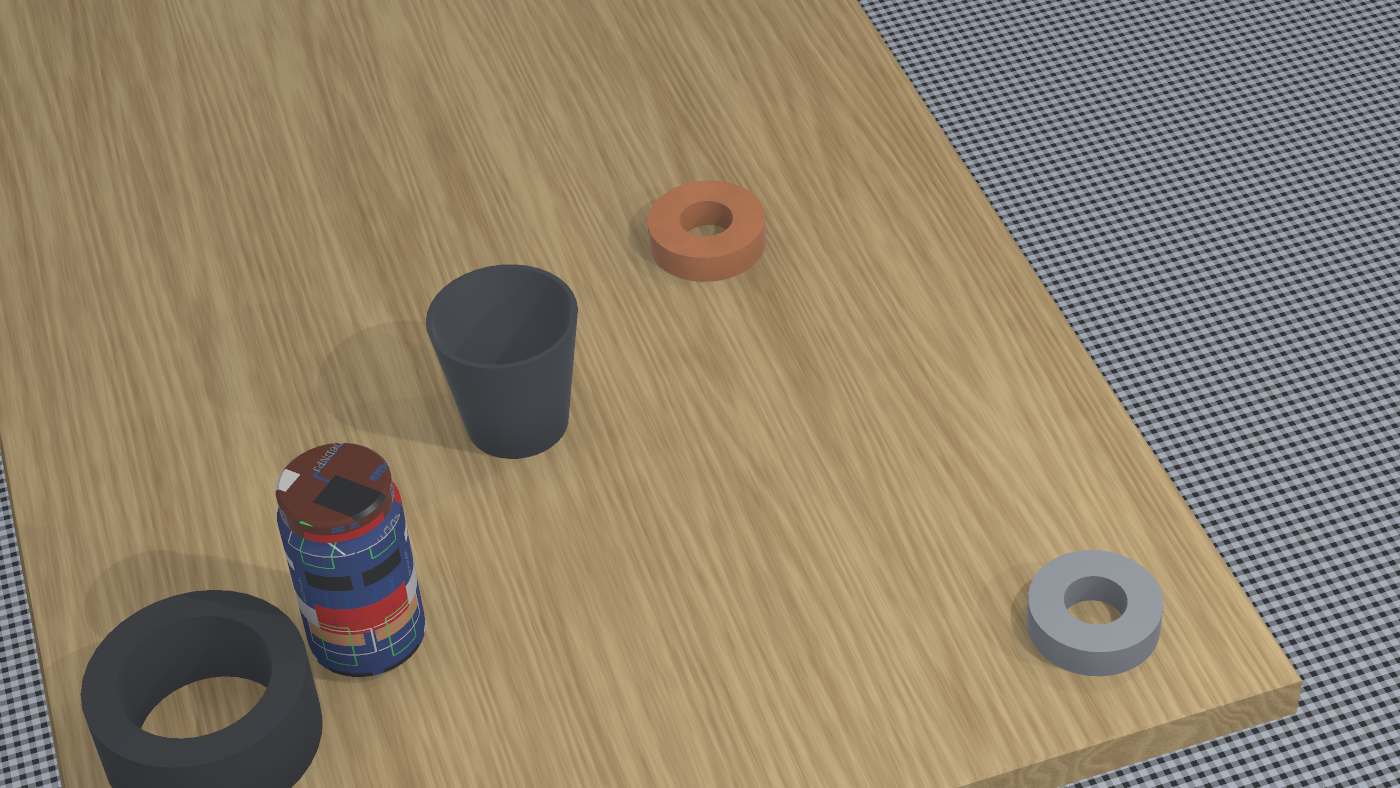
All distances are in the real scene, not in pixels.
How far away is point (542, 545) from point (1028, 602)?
10.28 inches

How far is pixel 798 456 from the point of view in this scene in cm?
136.1

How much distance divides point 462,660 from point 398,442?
165 millimetres

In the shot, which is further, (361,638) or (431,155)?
(431,155)

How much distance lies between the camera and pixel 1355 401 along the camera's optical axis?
102.40 inches

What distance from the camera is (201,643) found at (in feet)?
4.108

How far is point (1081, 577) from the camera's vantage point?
4.147ft

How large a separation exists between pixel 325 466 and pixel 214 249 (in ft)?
1.129

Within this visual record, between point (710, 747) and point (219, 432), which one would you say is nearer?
point (710, 747)

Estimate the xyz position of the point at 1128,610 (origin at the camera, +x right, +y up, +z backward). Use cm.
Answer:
(21.5, -10.9, -124.7)

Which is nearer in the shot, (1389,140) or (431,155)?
(431,155)

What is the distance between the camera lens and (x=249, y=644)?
1.244 m

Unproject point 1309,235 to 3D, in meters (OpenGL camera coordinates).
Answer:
(0.685, 0.178, -2.788)

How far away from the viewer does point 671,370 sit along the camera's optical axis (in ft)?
4.640

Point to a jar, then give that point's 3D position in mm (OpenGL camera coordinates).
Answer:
(350, 559), at (-169, -80, -1197)

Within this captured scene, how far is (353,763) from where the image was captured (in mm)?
1228

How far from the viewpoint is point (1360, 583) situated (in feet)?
7.957

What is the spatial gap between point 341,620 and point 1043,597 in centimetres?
35.3
